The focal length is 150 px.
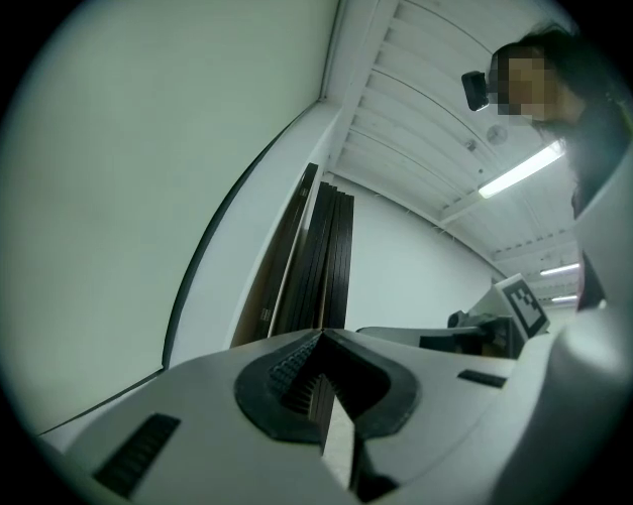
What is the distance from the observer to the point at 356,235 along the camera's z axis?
6.359 feet

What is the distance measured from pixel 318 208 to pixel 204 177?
0.627 meters

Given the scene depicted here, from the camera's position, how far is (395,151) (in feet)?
4.703

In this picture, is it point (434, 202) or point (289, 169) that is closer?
point (289, 169)

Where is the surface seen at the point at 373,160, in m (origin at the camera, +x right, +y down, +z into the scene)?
(0.704, -1.158, 1.667)

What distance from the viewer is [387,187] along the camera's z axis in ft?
6.313

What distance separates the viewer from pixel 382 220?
207.4 cm

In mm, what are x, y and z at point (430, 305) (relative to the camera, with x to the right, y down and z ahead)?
(1756, 829, 1934)

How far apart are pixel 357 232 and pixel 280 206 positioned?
4.751 ft

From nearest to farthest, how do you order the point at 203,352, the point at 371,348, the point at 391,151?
1. the point at 371,348
2. the point at 203,352
3. the point at 391,151

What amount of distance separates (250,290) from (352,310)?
139.5 centimetres

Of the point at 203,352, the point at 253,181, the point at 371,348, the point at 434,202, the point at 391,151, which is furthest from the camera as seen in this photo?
the point at 434,202

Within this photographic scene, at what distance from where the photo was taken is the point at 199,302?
0.538 metres

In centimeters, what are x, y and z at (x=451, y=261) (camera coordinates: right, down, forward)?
(243.3, 16.2, 218.1)

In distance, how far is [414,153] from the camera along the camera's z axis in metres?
1.354

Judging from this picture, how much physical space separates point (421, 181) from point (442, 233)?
1.228m

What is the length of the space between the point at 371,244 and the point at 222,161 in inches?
72.69

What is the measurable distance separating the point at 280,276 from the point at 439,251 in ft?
8.904

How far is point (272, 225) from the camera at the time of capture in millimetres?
672

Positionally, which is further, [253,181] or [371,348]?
[253,181]

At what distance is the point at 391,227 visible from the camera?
2080mm

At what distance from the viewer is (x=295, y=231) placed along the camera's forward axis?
29.42 inches
